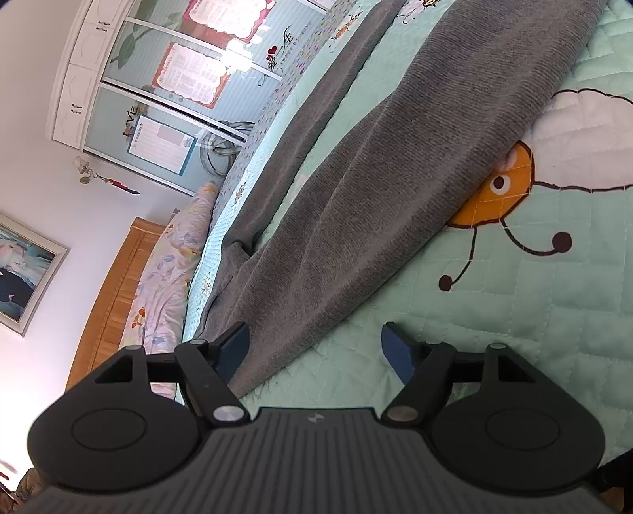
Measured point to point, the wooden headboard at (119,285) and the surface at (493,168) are 190.4 cm apart.
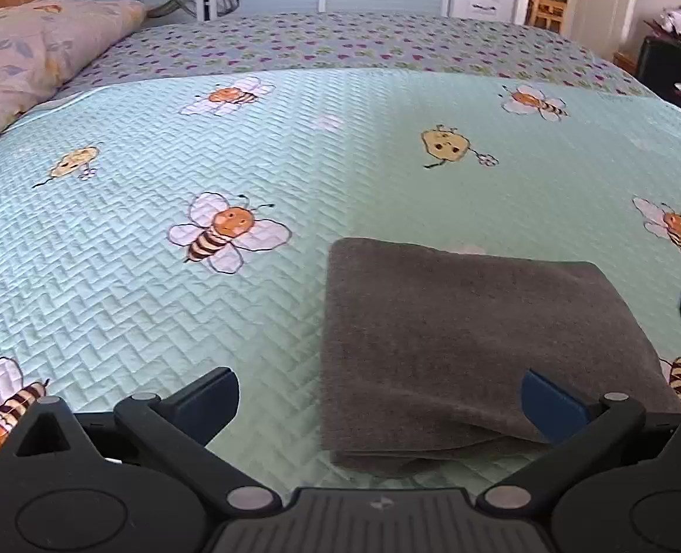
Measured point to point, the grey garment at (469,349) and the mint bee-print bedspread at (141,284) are 31.0 cm apart.
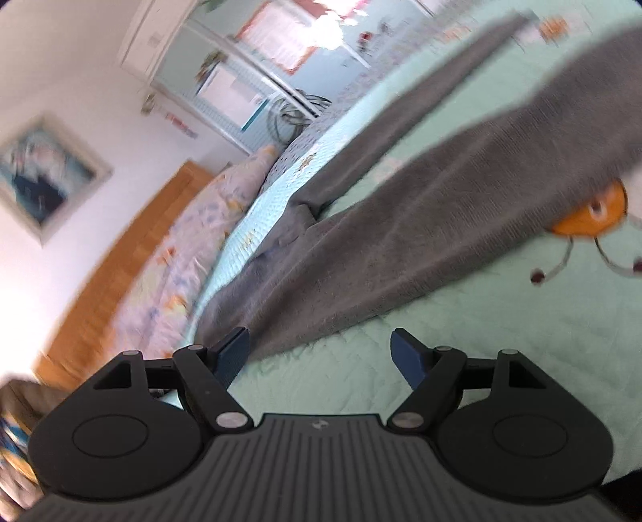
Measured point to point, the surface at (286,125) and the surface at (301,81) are 44.5 cm apart.
